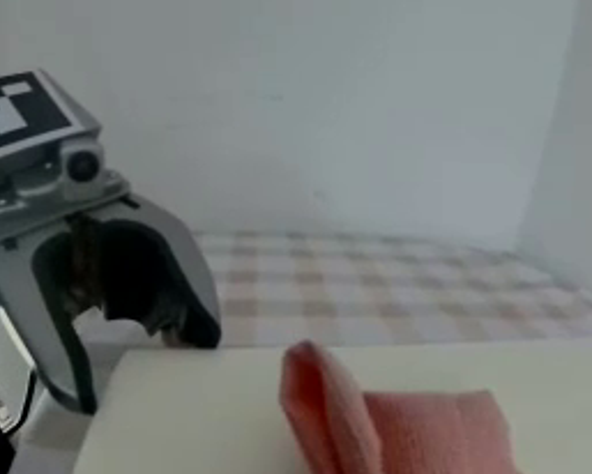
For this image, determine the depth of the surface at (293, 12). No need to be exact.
49 cm.

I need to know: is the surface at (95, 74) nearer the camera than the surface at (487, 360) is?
No

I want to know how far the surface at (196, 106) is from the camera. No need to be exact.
53 cm.

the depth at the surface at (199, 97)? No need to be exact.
Around 52 cm.

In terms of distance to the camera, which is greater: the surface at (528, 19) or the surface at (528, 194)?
It would be the surface at (528, 194).

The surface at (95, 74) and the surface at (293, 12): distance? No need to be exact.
Around 30 cm, point to point.

